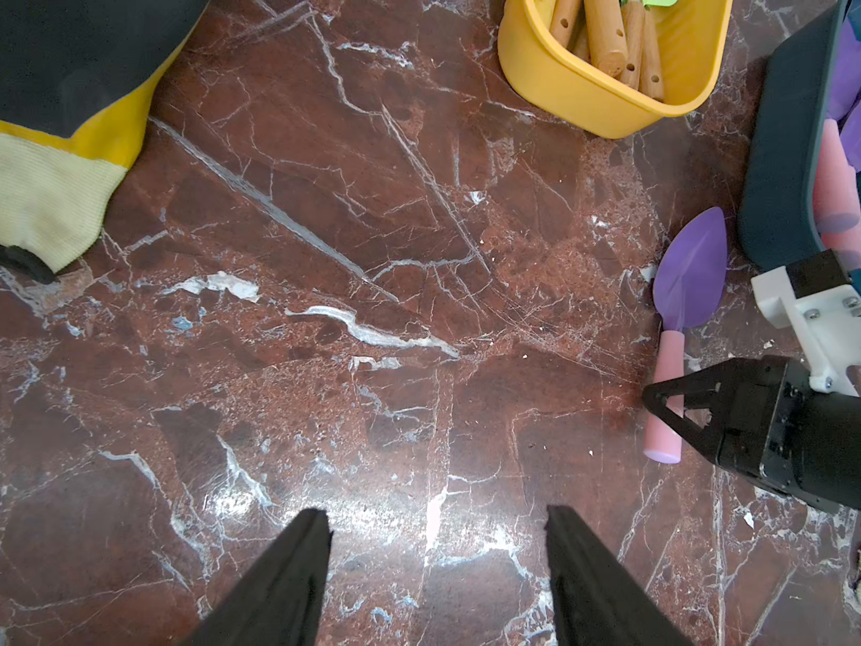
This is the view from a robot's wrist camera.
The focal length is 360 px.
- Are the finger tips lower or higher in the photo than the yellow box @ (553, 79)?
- lower
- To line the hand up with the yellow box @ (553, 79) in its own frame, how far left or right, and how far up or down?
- 3.3 in right / 4.5 in up
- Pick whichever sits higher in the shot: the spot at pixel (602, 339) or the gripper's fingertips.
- the spot at pixel (602, 339)
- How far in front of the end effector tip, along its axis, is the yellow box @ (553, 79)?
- roughly 9.3 in
